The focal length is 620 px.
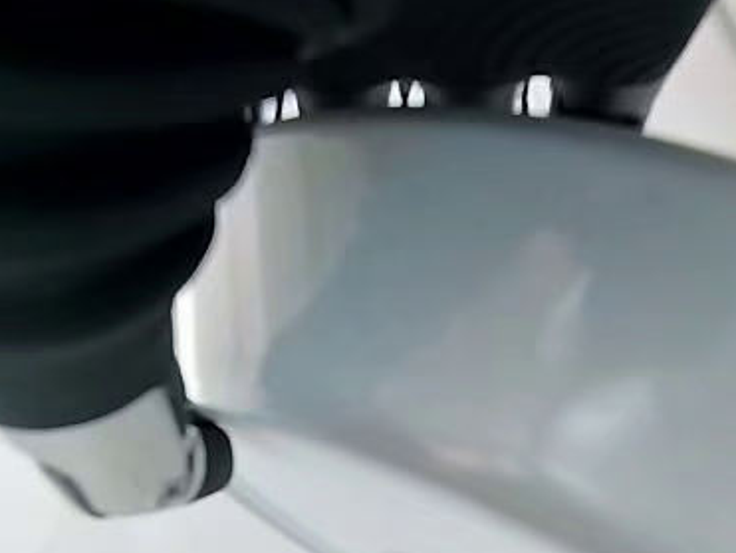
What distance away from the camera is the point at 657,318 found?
0.242 feet

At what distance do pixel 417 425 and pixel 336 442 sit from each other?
0.044 feet

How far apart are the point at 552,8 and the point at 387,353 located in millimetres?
46

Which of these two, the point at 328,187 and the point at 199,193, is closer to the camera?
the point at 199,193

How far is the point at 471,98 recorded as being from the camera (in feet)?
0.303

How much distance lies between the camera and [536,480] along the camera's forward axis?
2.96 inches

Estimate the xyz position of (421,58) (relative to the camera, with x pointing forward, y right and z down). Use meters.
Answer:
(0.085, 0.007, -0.027)

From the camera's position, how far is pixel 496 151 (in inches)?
3.24

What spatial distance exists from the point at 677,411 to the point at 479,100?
0.165 feet

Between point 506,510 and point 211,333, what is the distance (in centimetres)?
5.6

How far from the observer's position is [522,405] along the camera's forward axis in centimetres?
7.7

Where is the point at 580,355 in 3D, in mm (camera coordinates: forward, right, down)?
(75, 26, 10)

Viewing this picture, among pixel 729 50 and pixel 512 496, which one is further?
pixel 729 50

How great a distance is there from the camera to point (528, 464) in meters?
0.076

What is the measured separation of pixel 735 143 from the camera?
1.928 feet

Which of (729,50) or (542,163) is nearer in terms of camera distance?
(542,163)

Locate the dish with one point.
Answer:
[667,385]

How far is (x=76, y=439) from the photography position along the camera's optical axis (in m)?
0.082
